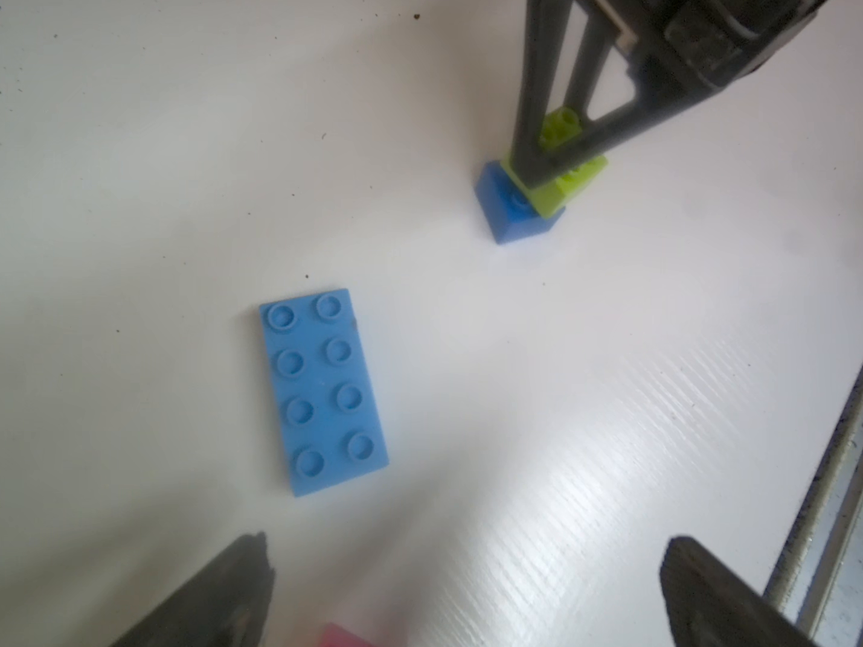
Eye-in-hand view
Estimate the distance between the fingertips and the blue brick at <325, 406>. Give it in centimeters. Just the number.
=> 6.9
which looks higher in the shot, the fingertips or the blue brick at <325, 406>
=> the blue brick at <325, 406>
